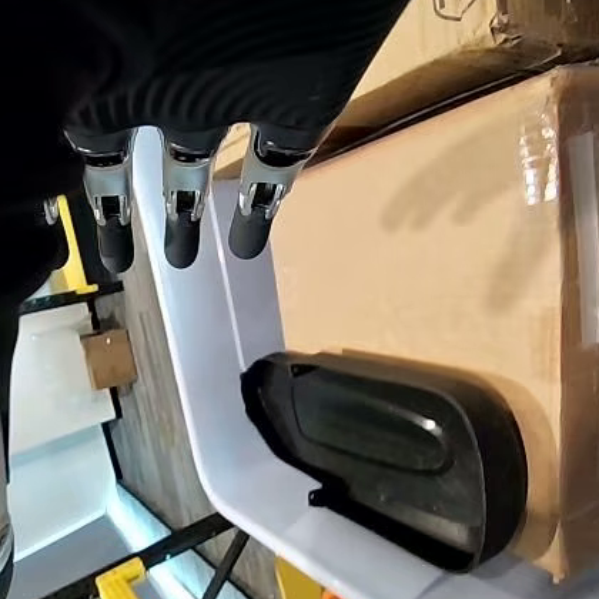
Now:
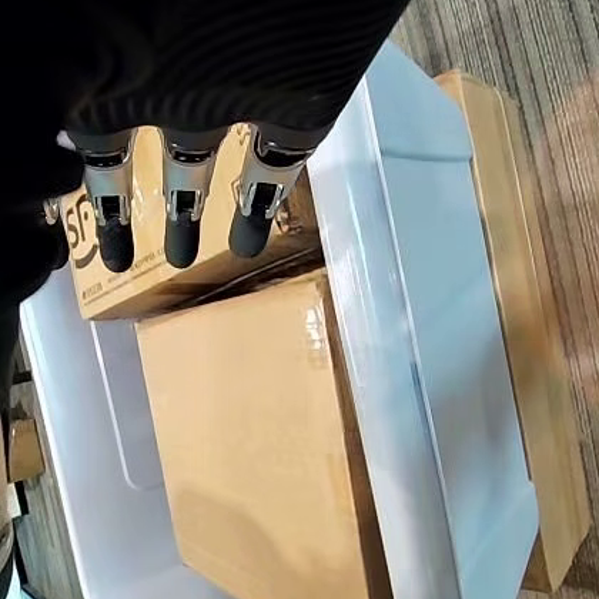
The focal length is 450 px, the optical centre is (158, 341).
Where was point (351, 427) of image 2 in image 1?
[572, 273]
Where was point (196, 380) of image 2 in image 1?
[341, 243]
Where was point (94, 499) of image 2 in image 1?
[211, 382]
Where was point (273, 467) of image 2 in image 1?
[442, 334]
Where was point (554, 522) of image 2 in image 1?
out of view
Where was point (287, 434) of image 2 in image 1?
[470, 292]
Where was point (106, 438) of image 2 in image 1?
[223, 321]
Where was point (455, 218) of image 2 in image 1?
out of view
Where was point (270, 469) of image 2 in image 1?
[437, 338]
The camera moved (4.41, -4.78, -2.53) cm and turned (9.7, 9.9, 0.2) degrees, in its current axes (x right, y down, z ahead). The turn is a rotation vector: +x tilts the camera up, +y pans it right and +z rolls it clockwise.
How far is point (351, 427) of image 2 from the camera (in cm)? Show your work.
Match in image 1: (572, 273)
Lens distortion: small
With the camera's turn undone = (572, 273) rotated by (-9.7, -9.9, -0.2) degrees = (444, 352)
Parallax in x = 444 − 351 = 93 px
Pixels from centre = 444 − 158 = 286 px
Depth = (focal length × move right − pixels from centre × move ahead) / parallax = (450 × 4.41 − 286 × (-2.53)) / 93 = (1984.5 − (-723.58)) / 93 = 2708.08 / 93 = 29.1 cm
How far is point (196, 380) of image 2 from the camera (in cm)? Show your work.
Match in image 1: (341, 243)
Lens distortion: small
With the camera's turn undone = (341, 243) rotated by (-9.7, -9.9, -0.2) degrees = (252, 323)
Parallax in y = 323 − 380 = -57 px
Pixels from centre = 323 − 341 = -18 px
Depth = (focal length × move down − pixels from centre × move ahead) / parallax = (450 × (-4.78) − (-18) × (-2.53)) / (-57) = (-2151 − 45.54) / (-57) = -2196.54 / (-57) = 38.5 cm
